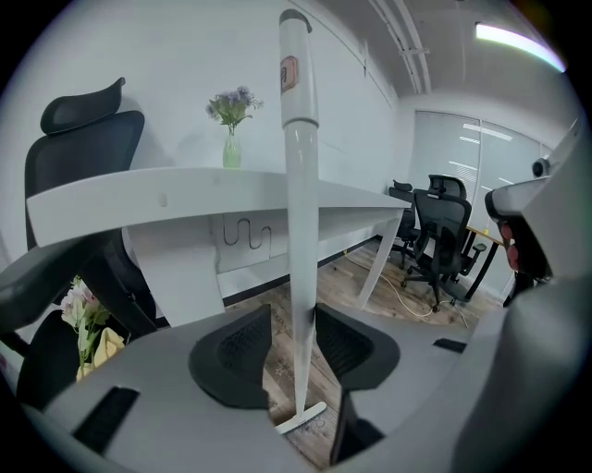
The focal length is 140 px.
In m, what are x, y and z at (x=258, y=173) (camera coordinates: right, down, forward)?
(-0.018, -0.034, 0.071)

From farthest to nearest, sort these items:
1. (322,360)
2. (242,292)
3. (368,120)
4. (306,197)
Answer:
(368,120) > (242,292) > (322,360) > (306,197)

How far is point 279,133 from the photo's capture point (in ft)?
2.04

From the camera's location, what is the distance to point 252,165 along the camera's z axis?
603 mm

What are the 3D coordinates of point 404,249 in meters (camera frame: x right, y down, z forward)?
(1.586, 0.198, 1.644)

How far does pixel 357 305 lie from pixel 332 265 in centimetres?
60.5

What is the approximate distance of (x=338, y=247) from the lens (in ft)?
4.86

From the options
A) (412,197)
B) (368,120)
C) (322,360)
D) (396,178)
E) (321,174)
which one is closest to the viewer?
(322,360)

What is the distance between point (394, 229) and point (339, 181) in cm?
65.1

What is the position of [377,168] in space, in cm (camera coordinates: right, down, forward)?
(106.2, -83.9, 146.6)

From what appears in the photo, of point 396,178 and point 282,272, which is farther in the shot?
point 396,178

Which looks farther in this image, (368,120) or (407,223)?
(407,223)

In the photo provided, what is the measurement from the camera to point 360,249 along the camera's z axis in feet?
6.01

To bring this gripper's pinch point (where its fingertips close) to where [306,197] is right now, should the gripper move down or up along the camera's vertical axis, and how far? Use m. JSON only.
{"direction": "up", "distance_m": 0.074}

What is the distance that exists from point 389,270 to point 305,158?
1808 millimetres

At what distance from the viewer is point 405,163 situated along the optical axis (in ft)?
5.97

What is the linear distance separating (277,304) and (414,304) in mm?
1214

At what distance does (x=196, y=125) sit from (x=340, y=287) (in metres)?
1.37

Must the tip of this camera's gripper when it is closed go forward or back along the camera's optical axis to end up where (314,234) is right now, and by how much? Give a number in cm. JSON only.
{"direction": "back", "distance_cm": 2.9}

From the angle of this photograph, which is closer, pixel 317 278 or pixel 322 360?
pixel 322 360

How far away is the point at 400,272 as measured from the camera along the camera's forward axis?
1.37m

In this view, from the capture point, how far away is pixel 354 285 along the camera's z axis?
3.774 feet

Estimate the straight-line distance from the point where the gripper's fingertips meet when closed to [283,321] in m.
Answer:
0.76

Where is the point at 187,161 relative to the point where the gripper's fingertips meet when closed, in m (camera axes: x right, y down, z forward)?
(-0.410, -0.341, 0.310)

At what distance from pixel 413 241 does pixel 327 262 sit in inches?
47.53

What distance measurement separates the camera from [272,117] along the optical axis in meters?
0.56

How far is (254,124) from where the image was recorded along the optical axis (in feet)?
1.73
